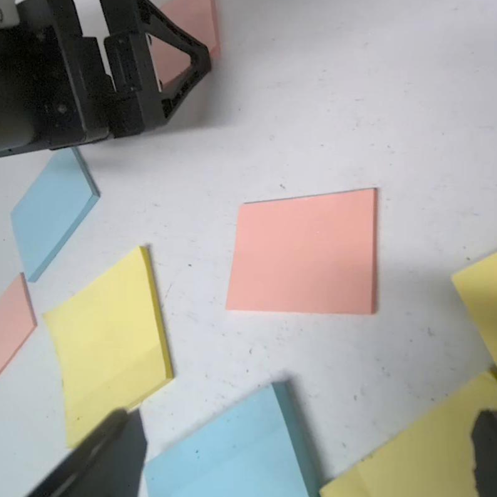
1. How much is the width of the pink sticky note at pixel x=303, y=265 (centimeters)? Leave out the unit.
5.1
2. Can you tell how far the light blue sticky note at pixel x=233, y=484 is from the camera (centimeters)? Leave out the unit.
17.2
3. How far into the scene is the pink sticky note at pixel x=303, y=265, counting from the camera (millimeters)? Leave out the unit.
196
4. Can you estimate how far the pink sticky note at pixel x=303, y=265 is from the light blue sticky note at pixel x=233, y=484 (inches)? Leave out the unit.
3.5
